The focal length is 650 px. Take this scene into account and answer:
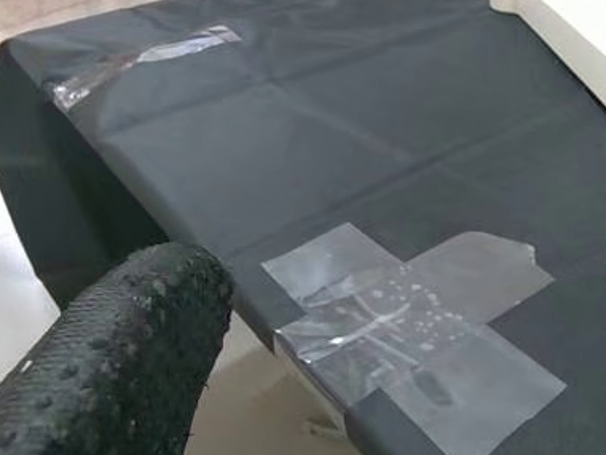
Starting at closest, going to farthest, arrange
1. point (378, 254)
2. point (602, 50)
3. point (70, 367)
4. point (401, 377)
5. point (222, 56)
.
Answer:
point (70, 367) → point (401, 377) → point (378, 254) → point (602, 50) → point (222, 56)

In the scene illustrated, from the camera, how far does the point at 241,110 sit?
49.1 cm

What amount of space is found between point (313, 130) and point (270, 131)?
0.031 meters

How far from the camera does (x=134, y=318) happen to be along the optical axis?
0.255ft

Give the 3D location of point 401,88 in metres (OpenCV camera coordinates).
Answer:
(0.076, -0.106, 0.487)

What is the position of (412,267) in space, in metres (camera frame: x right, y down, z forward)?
(0.055, 0.020, 0.315)

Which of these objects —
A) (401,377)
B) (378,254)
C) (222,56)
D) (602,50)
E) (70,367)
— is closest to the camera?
(70,367)

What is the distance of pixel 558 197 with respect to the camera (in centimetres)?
34.4

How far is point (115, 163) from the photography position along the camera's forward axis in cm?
47.4

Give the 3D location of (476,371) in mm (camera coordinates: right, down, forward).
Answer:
(70, 58, 255)

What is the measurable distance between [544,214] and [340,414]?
15.9 cm

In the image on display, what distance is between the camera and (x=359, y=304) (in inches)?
11.82

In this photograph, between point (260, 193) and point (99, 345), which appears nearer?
point (99, 345)

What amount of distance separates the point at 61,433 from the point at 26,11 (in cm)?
132.3

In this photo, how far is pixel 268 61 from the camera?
1.865 ft

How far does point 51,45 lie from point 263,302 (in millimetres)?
507

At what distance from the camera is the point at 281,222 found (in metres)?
0.364

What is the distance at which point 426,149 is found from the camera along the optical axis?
1.335 feet

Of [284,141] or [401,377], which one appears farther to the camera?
[284,141]

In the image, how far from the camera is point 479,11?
2.026 feet

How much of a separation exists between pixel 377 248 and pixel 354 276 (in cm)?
2.4

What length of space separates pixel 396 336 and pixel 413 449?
0.057 m

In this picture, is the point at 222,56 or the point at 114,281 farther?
the point at 222,56
